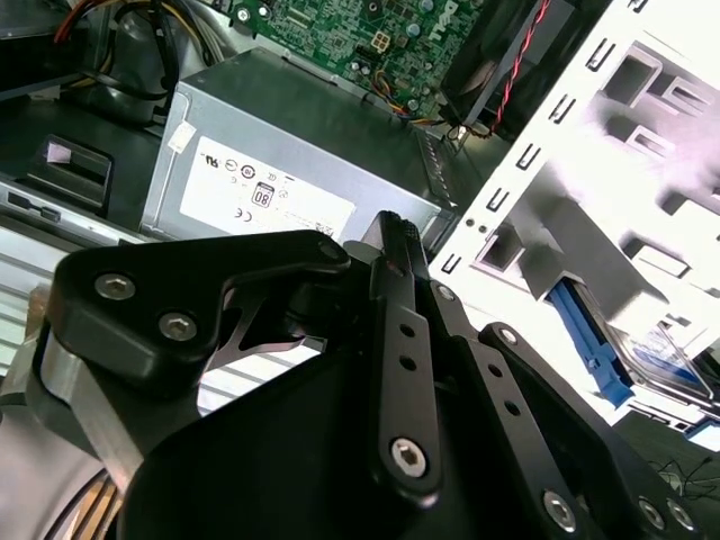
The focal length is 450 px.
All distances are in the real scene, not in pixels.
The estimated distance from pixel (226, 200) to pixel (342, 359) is 15.0 cm.
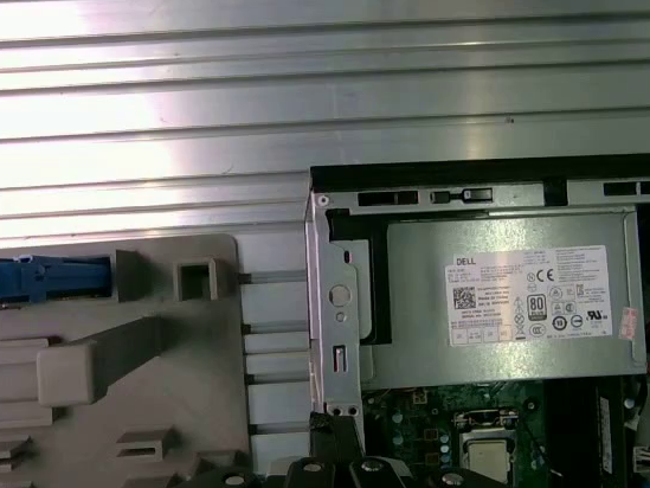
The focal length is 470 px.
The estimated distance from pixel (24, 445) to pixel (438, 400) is 31.7 cm.
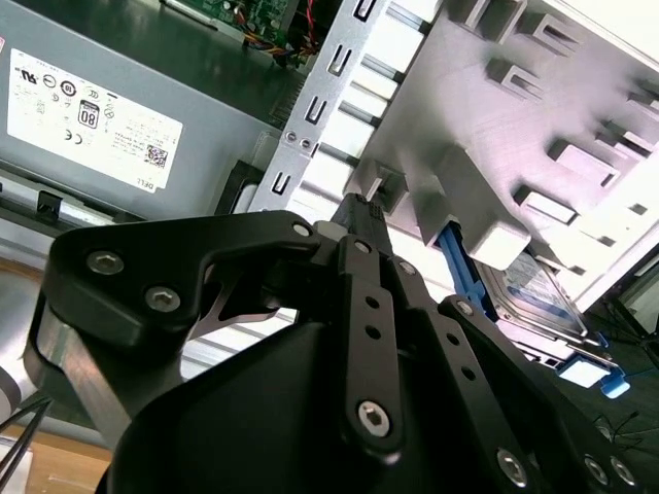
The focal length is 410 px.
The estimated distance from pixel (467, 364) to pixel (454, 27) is 29.0 cm.
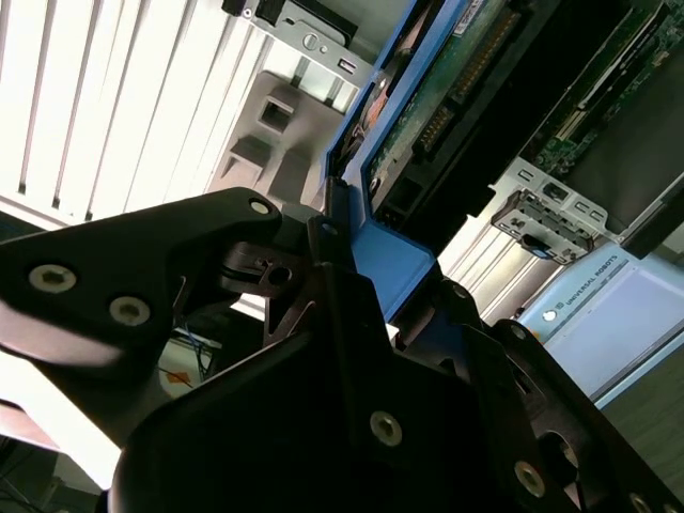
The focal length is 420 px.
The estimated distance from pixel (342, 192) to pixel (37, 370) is 10.9 cm.
